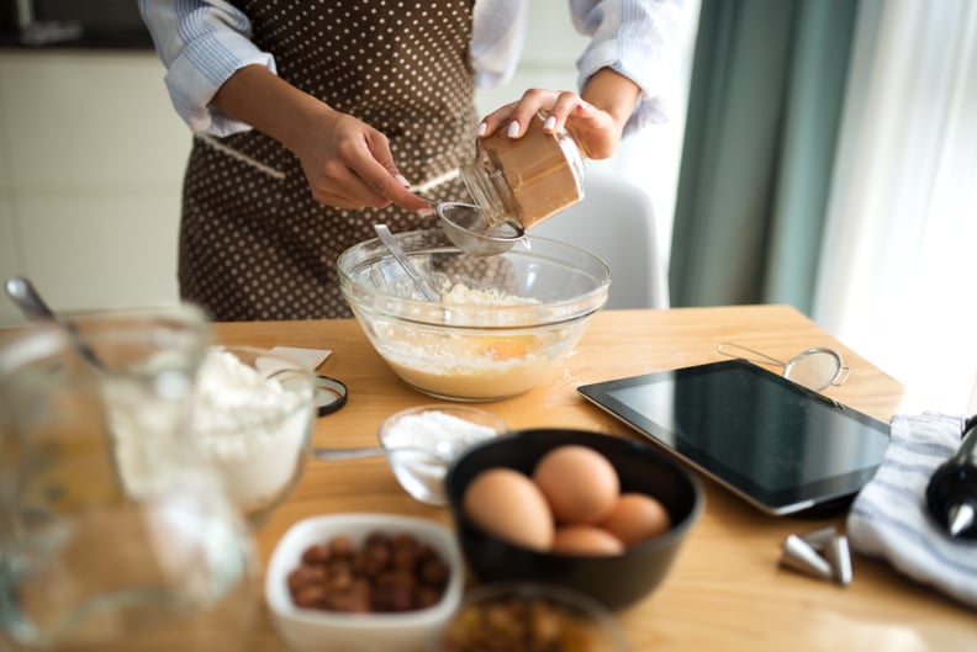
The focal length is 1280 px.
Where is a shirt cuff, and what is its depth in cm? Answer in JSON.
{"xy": [209, 78], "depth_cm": 121.4}
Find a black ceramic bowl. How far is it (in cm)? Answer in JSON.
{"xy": [571, 567], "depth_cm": 76.4}
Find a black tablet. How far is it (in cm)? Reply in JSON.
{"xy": [753, 431], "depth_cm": 100.0}
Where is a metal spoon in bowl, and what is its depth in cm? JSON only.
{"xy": [357, 454], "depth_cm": 91.2}
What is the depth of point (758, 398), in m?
1.06
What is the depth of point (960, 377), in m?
1.63
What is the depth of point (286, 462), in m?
0.85
